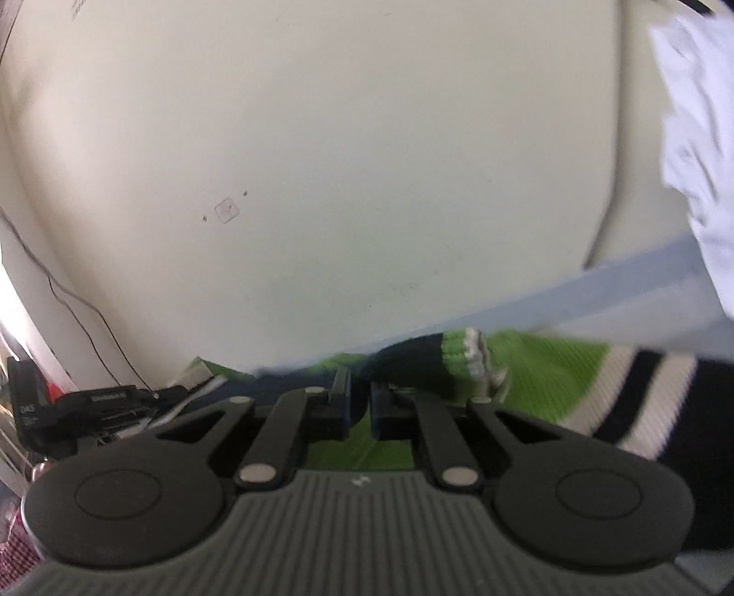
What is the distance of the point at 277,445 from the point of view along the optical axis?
67mm

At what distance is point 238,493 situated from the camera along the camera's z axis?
5.3 cm

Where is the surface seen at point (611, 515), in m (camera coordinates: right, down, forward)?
(0.041, 0.035, 0.040)

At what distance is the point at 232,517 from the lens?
4.5cm

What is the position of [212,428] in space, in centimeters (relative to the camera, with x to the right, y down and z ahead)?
(-3.7, 2.8, 7.1)

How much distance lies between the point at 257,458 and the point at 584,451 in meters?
0.069

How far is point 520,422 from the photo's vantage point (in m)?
0.078

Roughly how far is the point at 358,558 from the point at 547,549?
1.11 inches

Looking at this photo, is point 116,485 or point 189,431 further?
point 189,431

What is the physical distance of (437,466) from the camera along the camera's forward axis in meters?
0.061

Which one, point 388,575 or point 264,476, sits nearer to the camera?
point 388,575

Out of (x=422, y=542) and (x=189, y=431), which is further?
(x=189, y=431)

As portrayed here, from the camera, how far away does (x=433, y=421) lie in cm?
8.1

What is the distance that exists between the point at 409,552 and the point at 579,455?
43 millimetres

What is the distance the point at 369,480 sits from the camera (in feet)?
0.188

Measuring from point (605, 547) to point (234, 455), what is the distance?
3.03 inches

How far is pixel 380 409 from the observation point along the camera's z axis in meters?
0.096

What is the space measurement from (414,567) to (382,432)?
0.056 m

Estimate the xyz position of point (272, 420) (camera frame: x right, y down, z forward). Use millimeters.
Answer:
(-24, 27, 78)

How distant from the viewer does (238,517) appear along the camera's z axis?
0.045m
